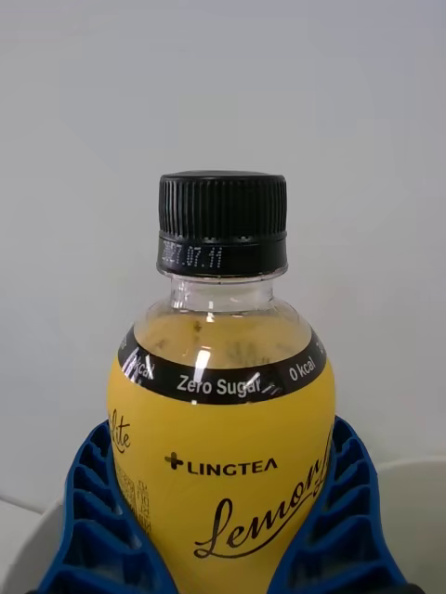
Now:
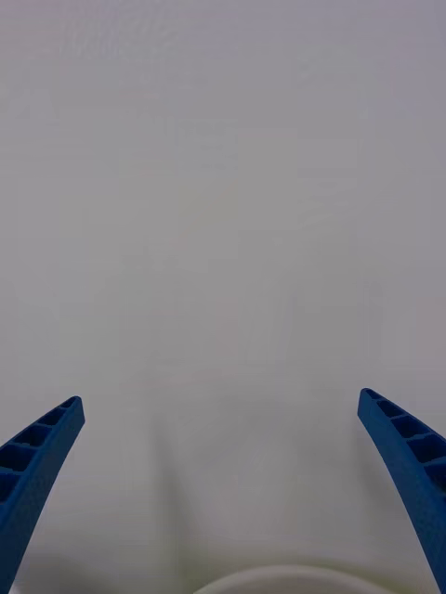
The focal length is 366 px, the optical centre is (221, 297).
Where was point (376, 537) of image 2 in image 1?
out of view
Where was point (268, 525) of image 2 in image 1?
[426, 425]
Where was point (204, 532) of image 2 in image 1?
[374, 430]
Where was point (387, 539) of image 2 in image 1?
out of view
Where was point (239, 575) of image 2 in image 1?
[404, 458]
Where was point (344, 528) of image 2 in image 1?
out of view
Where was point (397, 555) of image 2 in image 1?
out of view
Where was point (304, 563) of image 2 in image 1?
out of view
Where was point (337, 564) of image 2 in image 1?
out of view
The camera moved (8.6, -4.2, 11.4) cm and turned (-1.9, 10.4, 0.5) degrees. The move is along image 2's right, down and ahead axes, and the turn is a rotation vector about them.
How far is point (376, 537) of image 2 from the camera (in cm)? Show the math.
In image 1: out of view, so can't triangulate
Depth by eye ≈ 20.7 cm
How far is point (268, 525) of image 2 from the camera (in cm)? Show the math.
In image 1: (426, 425)
Lens distortion: small
Corrected for the turn = (426, 425) rotated by (1.9, -10.4, -0.5) degrees = (345, 401)
Disparity in y = 401 - 525 = -124 px
Pixels from centre = 401 - 297 = 104 px
Depth = (focal length × move down - pixels from centre × move ahead) / disparity = (366 × (-4.2) - 104 × 11.4) / (-124) = (-1537.2 - 1185.6) / (-124) = -2722.8 / (-124) = 22.0 cm
